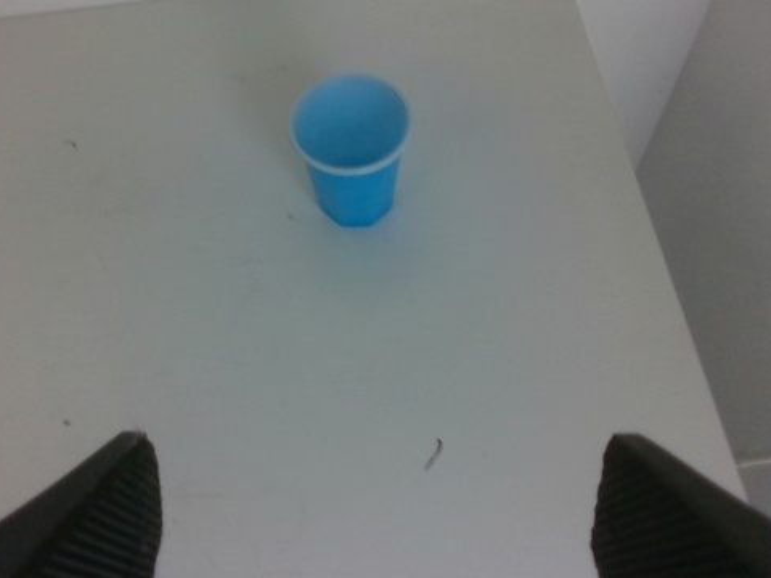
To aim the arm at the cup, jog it 0.1 centimetres left and 2.1 centimetres up.
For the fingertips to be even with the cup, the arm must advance 35.7 centimetres.
